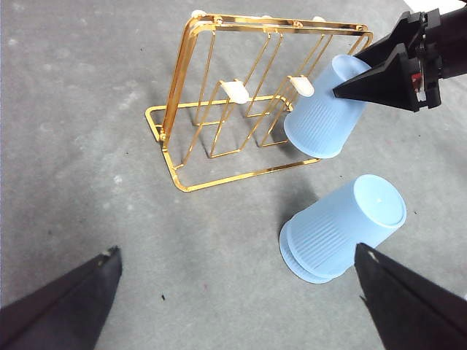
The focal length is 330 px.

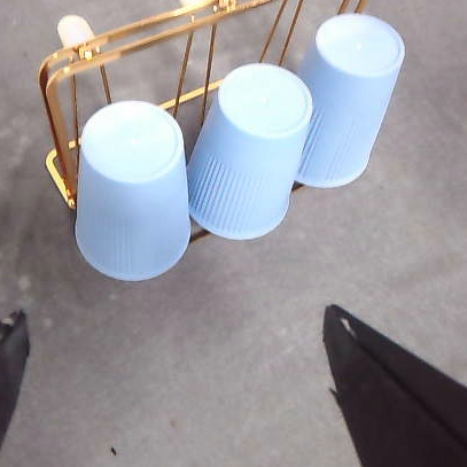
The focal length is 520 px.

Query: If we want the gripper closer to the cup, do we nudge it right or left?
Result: left
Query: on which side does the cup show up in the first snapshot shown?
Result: right
